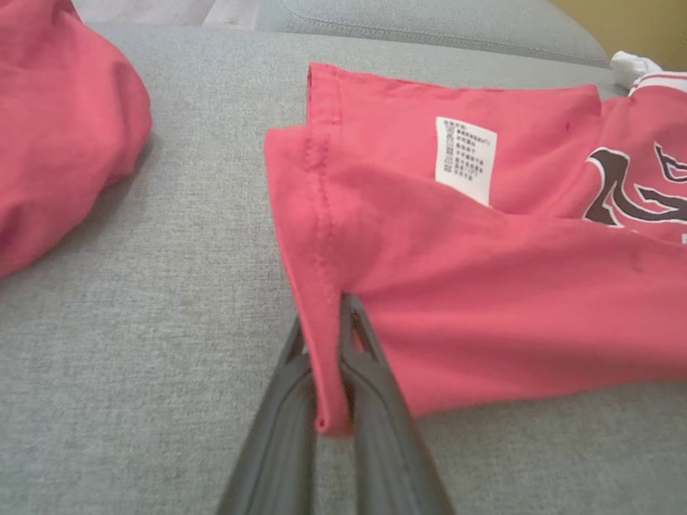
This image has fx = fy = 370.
Assess if point (x=78, y=143) is at a larger distance from the camera than point (x=172, y=118).
(A) No (B) Yes
A

Assess if point (x=239, y=374) is at a larger distance from the camera than point (x=33, y=23).
(A) No (B) Yes
A

How long would a straight line from point (x=551, y=260) to point (x=44, y=165) be?
(A) 17.6 cm (B) 31.9 cm (C) 58.0 cm
A

What's the camera depth reading for point (x=551, y=260)?
(A) 23.0 cm (B) 12.7 cm
B

